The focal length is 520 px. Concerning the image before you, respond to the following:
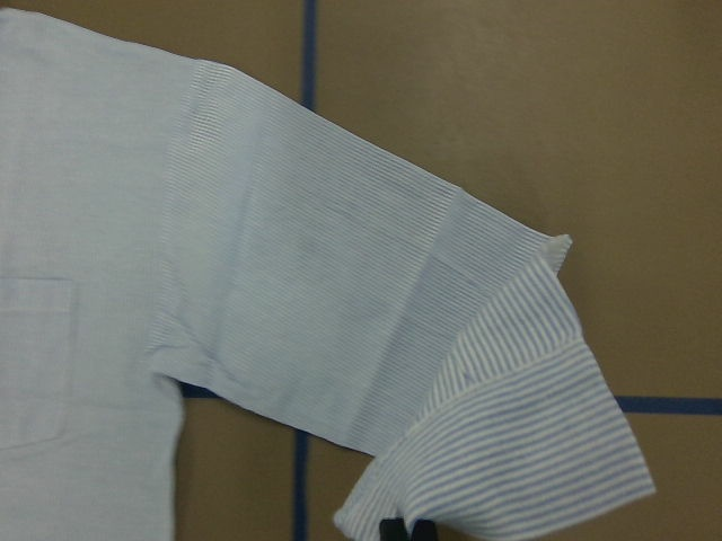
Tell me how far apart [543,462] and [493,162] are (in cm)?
24.4

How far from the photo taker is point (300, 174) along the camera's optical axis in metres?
0.38

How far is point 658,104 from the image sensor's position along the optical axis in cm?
36.0

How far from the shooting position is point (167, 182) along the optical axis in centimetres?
39.0

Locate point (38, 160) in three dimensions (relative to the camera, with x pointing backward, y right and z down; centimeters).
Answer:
(-40.7, -25.3, -8.5)

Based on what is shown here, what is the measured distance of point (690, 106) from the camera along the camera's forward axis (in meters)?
0.36

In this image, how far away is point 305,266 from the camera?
36.7 cm

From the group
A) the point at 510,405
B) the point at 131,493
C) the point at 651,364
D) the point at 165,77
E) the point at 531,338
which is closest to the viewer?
the point at 510,405

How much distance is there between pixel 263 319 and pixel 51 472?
0.19 m

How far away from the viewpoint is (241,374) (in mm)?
361

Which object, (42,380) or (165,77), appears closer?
(42,380)

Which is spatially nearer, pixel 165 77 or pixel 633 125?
pixel 633 125

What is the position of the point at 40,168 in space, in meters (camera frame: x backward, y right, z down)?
(-0.406, -0.251, -0.078)

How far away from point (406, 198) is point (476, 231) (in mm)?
54

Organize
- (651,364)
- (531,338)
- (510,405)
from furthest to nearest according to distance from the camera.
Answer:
(651,364)
(531,338)
(510,405)

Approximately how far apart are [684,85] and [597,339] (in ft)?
0.61

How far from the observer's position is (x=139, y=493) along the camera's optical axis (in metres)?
0.36

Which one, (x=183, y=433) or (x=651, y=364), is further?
(x=183, y=433)

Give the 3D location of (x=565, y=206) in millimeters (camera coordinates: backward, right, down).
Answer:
(-358, 140, -43)

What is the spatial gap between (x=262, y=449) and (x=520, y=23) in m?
0.36

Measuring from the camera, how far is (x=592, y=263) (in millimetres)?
351

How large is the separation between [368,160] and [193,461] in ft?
0.81

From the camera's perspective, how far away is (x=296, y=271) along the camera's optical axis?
367 mm
